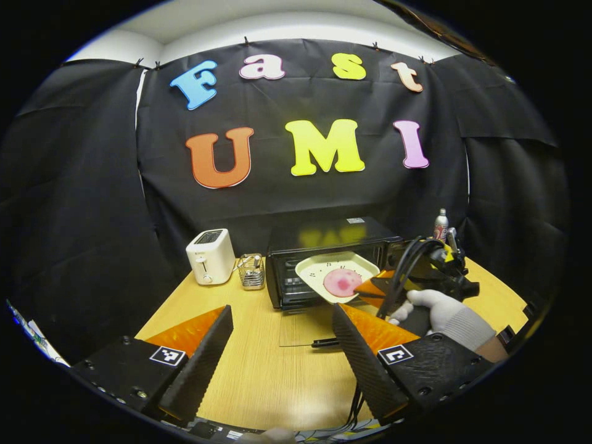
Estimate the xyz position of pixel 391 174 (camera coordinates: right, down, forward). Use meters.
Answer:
(0.468, -0.263, 0.861)

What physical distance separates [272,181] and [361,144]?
0.47 metres

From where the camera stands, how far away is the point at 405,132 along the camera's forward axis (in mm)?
812

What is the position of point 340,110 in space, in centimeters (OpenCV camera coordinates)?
(22.3, -61.7, 80.4)

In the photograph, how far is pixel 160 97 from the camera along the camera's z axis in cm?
63.5

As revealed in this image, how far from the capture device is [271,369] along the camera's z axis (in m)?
0.28

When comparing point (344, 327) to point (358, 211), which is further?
point (358, 211)

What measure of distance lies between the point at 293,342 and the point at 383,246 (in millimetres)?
327

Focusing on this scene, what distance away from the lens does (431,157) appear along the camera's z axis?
845 millimetres

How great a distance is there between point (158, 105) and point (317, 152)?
877 millimetres

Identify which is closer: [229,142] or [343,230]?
[343,230]

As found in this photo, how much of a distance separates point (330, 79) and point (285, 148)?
0.52m

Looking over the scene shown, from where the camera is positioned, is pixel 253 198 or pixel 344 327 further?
pixel 253 198

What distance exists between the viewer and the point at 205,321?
10.6cm

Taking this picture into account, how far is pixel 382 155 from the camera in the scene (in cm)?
84.6

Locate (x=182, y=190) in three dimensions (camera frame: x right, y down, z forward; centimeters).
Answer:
(-52.3, -16.8, 79.2)

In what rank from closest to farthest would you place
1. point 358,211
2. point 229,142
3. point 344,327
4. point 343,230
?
point 344,327, point 343,230, point 229,142, point 358,211

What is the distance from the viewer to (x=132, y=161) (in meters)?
0.62

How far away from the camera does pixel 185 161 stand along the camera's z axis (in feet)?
2.52

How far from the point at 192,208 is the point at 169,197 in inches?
5.18

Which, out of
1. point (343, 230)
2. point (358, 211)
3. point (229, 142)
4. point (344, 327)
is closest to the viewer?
point (344, 327)

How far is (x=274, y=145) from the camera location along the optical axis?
81.9 centimetres

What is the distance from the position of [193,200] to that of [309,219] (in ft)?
1.79
